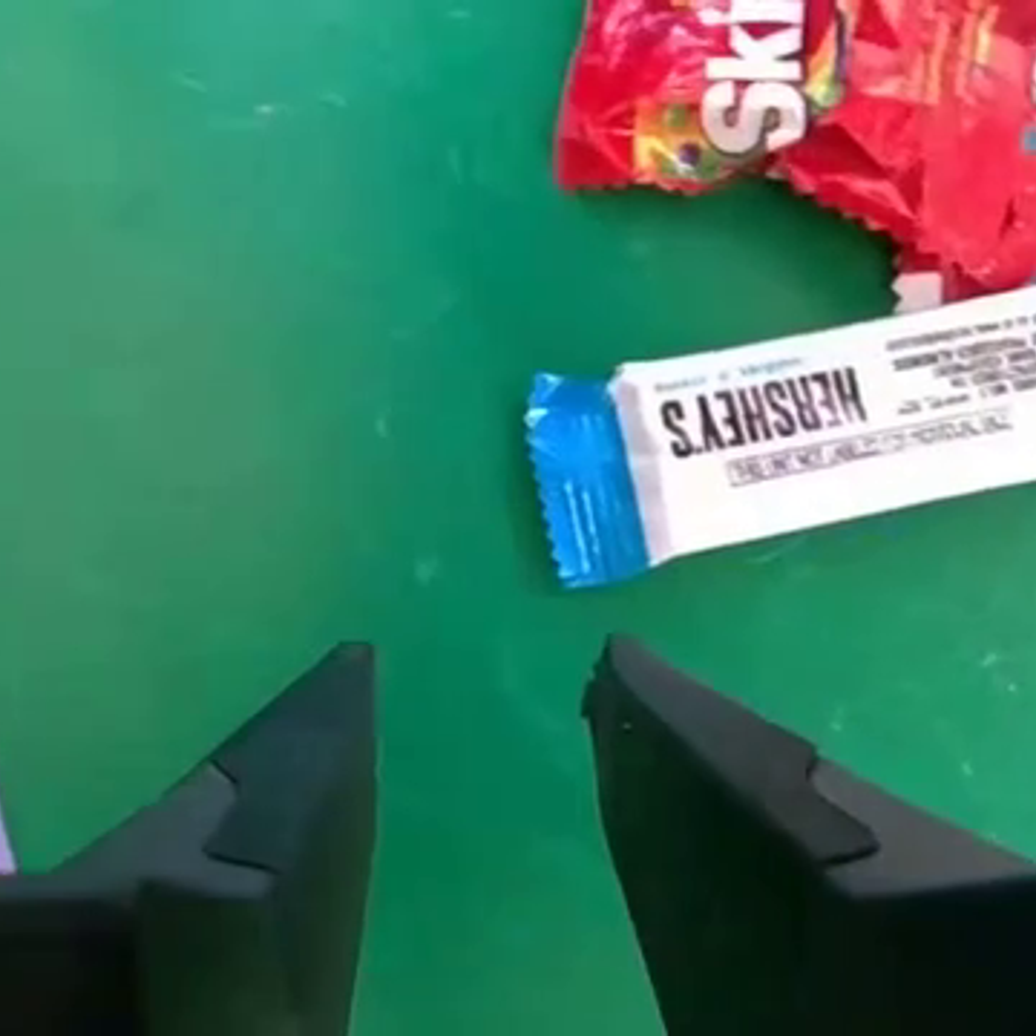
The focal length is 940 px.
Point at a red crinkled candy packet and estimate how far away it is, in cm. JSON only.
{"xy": [700, 87], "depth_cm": 14.1}
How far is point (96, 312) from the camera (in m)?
0.143
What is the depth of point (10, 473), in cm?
13.8
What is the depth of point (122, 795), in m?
0.132
